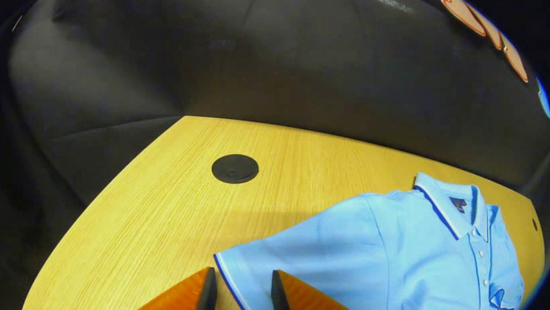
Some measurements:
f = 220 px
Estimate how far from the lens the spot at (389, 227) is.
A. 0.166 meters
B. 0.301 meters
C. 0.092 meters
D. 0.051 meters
A
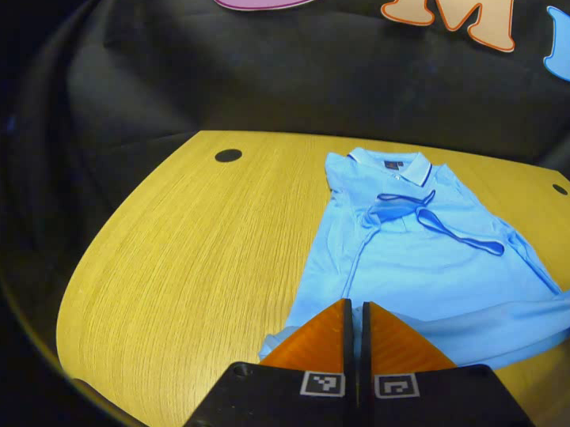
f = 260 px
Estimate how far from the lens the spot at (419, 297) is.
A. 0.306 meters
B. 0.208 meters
B
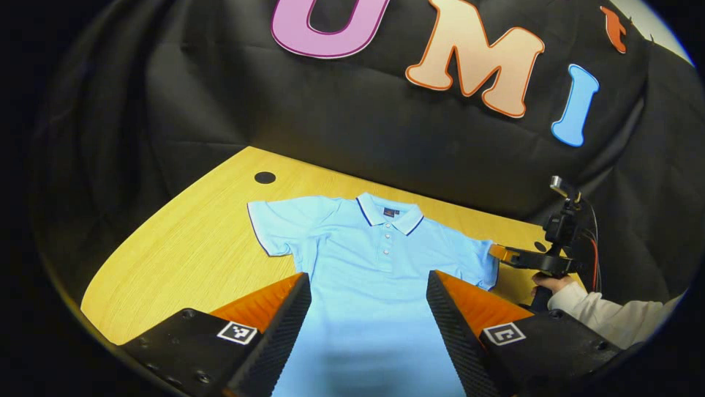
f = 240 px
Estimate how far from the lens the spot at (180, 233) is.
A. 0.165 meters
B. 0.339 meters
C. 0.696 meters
B
